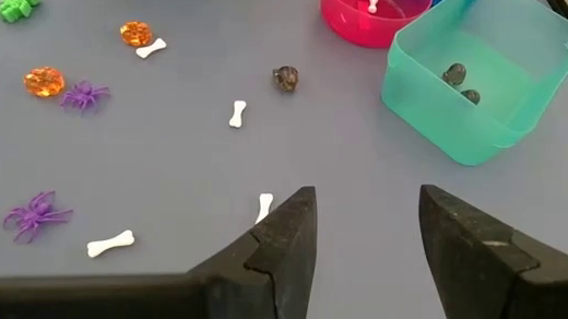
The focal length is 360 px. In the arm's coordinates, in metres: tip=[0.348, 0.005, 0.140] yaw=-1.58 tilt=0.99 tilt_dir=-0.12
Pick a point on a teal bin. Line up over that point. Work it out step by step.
Teal bin: pixel (490, 30)
Spot straight below the gripper: (309, 305)
Error right in the picture ≈ 0.187 m
Error up in the picture ≈ 0.291 m
Picture right, in the arm's axes = (cos(yaw), sin(yaw)) = (cos(-1.58), sin(-1.58)) = (-0.009, -1.000)
Picture up, in the arm's axes = (-sin(yaw), cos(yaw)) = (1.000, -0.009)
Move = error right · picture right + error up · picture up = 0.187 · (-0.009, -1.000) + 0.291 · (1.000, -0.009) = (0.289, -0.190) m
Target = tip + move = (0.348, 0.005) + (0.289, -0.190) = (0.637, -0.185) m
Distance to move = √(0.289² + (-0.190)²) = 0.346 m
Lined up to begin with (within 0.02 m)? 0.346 ≥ 0.02, so no
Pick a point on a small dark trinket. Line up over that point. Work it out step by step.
Small dark trinket: pixel (286, 72)
Spot straight below the gripper: (309, 305)
Error right in the picture ≈ -0.032 m
Error up in the picture ≈ 0.183 m
Picture right, in the arm's axes = (cos(yaw), sin(yaw)) = (cos(-1.58), sin(-1.58)) = (-0.009, -1.000)
Picture up, in the arm's axes = (-sin(yaw), cos(yaw)) = (1.000, -0.009)
Move = error right · picture right + error up · picture up = -0.032 · (-0.009, -1.000) + 0.183 · (1.000, -0.009) = (0.183, 0.030) m
Target = tip + move = (0.348, 0.005) + (0.183, 0.030) = (0.531, 0.035) m
Distance to move = √(0.183² + 0.030²) = 0.185 m
Lined up to begin with (within 0.02 m)? 0.185 ≥ 0.02, so no
